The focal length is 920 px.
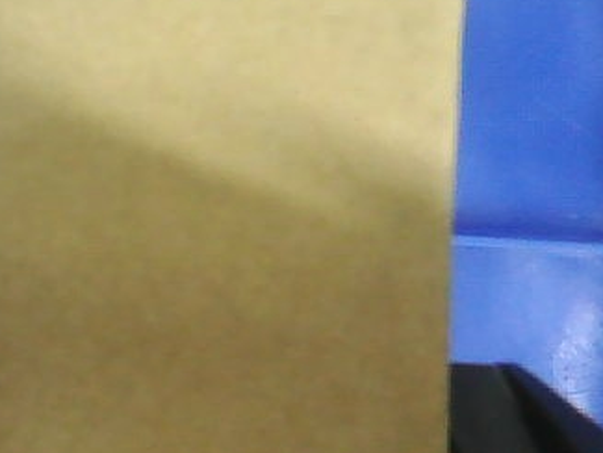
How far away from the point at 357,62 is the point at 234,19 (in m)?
0.012

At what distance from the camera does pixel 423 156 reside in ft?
0.290

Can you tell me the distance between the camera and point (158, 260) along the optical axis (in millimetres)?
87

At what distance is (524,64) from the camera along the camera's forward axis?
13.52 inches

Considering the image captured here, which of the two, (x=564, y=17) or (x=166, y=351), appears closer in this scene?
(x=166, y=351)

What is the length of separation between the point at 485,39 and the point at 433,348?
0.277 metres

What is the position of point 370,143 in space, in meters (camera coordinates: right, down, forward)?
(0.006, -0.008, 0.088)

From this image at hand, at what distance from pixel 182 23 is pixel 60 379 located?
0.036m

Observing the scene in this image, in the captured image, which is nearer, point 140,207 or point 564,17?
point 140,207

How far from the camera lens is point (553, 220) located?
1.110 ft

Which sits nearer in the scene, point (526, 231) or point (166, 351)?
point (166, 351)

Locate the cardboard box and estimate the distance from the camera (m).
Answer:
(210, 231), 0.087 m

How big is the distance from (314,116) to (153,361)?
28mm

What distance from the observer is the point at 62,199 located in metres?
0.086

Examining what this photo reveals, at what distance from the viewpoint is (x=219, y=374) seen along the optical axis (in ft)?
0.292

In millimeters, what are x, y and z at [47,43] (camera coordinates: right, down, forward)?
(-24, -17, 84)

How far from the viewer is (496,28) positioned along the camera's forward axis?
1.135 feet

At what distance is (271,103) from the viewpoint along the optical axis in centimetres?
8.6
